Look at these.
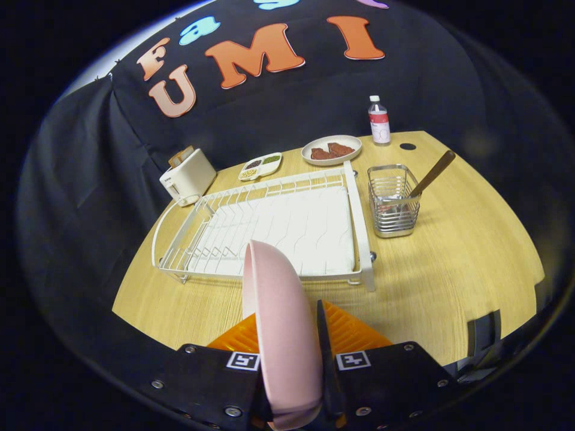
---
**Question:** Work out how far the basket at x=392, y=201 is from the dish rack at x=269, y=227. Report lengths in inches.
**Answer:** 9.5

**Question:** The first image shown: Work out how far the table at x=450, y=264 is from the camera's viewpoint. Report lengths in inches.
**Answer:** 7.8

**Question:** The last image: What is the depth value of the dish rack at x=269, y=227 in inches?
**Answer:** 15.3

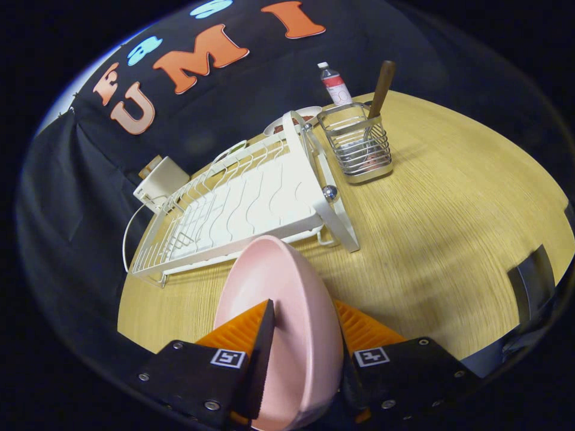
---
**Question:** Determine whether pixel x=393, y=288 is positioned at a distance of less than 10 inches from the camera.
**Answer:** yep

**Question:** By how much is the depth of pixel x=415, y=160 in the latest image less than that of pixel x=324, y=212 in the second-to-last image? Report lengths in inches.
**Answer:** 6.0

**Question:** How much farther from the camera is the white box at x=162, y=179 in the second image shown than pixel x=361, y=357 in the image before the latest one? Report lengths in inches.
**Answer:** 19.3

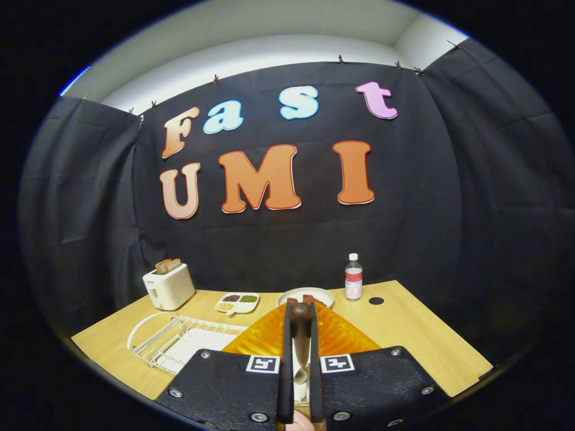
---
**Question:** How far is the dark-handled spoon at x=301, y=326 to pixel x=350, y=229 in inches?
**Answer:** 26.4

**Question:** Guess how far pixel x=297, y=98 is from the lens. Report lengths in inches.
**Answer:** 29.6

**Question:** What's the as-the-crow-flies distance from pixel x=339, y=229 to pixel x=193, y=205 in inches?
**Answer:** 25.8

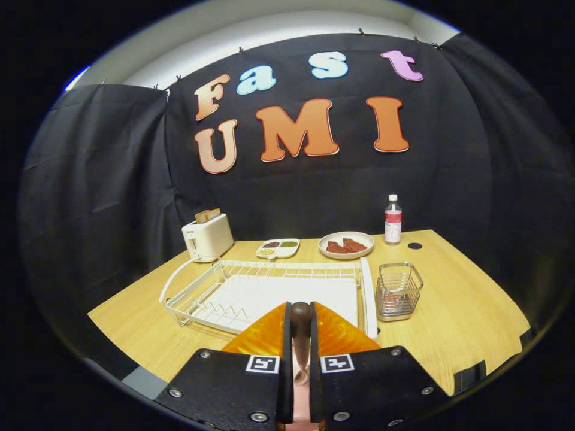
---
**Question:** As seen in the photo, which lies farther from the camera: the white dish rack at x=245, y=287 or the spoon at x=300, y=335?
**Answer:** white dish rack

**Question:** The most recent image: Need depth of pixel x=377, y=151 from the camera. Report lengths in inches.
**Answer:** 26.9

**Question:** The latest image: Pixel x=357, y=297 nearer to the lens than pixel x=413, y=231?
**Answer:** yep

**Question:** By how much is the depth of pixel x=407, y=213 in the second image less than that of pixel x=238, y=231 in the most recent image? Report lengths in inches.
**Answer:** 31.3

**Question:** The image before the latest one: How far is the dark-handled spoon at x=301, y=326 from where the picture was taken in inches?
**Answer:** 4.2

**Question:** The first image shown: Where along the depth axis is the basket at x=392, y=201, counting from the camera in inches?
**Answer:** 8.8

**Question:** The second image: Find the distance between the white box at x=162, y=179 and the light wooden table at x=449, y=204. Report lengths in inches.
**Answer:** 28.3

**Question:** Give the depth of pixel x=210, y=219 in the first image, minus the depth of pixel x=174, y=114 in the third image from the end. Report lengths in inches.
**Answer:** -4.3

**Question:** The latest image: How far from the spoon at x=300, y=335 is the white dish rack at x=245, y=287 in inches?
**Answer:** 15.0

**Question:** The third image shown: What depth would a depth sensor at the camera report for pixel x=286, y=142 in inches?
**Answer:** 29.9

